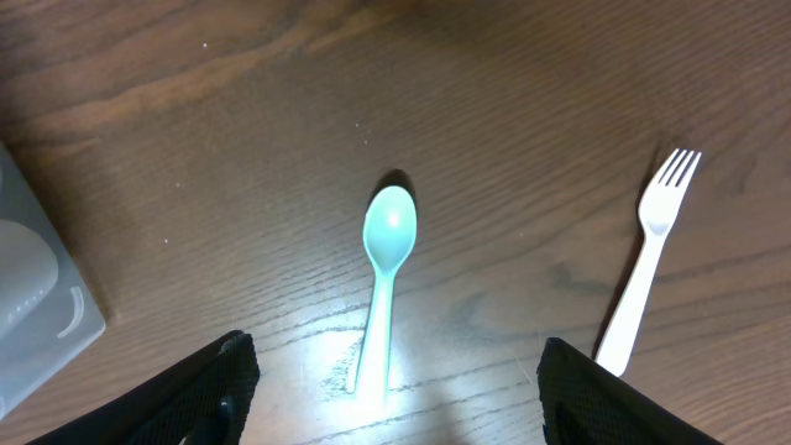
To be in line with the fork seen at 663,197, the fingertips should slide 16.9cm to the right.
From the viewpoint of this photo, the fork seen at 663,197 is 25.0cm away.
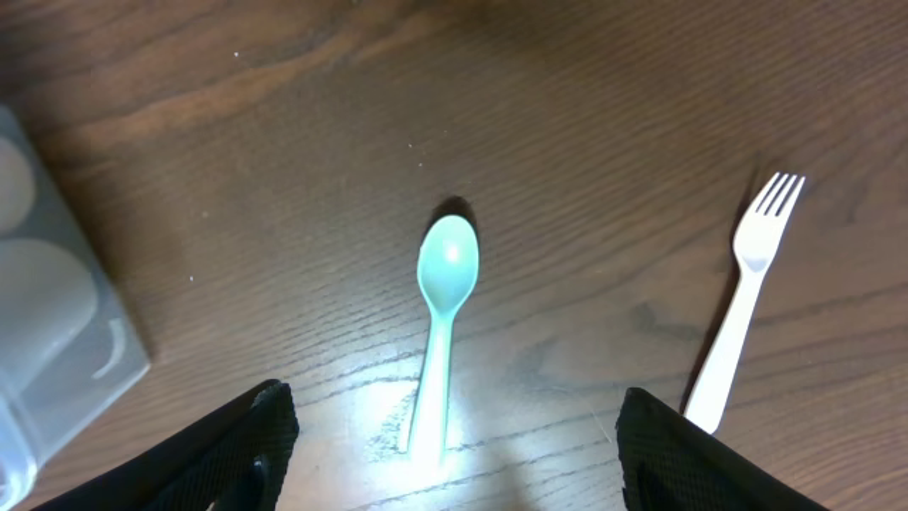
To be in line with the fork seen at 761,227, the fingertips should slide 16.9cm to the right.
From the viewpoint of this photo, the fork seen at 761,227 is 25.0cm away.
